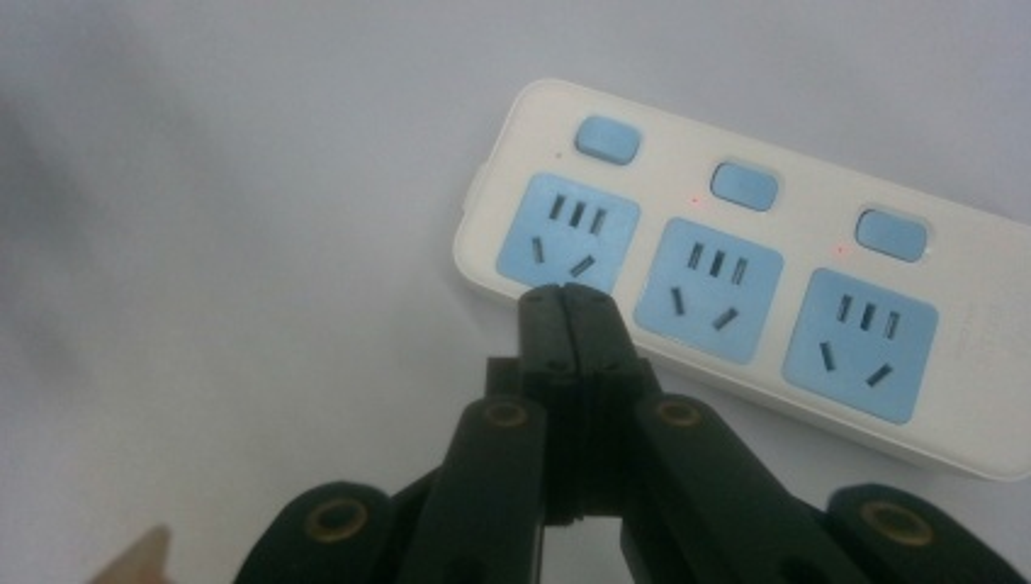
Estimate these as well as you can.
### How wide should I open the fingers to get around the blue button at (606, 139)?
approx. 0.018 m

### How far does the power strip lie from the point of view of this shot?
approx. 0.145 m

